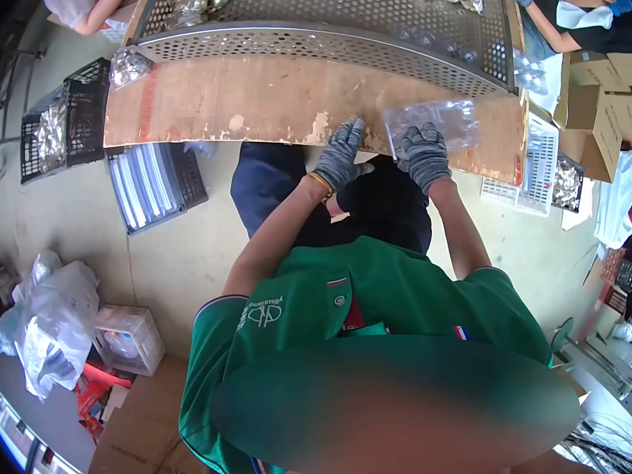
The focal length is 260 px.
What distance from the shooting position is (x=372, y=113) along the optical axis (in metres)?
0.498

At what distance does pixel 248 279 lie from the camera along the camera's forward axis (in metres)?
0.373

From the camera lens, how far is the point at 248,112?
0.481 metres

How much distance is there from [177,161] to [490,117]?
1.002 metres

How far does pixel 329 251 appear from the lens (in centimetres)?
35.0

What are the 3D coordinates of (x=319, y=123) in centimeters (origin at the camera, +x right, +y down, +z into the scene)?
(0.4, -23.8, 49.7)

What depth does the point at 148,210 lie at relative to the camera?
765 mm

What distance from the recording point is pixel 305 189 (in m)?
0.436

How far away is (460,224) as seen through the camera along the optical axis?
37.9cm

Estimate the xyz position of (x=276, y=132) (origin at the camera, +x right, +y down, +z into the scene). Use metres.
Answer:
(-0.085, -0.218, 0.498)

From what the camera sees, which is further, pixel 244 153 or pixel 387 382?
pixel 244 153

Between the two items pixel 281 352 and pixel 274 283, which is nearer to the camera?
pixel 281 352

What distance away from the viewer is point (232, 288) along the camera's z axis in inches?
14.02

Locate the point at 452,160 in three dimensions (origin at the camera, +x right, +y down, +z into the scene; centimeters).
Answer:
(33.0, -18.9, 54.1)

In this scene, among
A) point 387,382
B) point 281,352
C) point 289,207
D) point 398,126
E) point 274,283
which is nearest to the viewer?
point 387,382

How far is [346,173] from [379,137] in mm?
144

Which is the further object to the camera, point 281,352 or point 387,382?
point 281,352

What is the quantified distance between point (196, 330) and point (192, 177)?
31.94 inches

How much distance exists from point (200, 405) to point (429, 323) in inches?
8.68

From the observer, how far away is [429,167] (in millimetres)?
404

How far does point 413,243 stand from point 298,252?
25.7 cm

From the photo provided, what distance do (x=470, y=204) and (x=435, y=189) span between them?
0.923m

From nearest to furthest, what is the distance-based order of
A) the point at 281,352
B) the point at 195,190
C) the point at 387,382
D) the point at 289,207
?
1. the point at 387,382
2. the point at 281,352
3. the point at 289,207
4. the point at 195,190
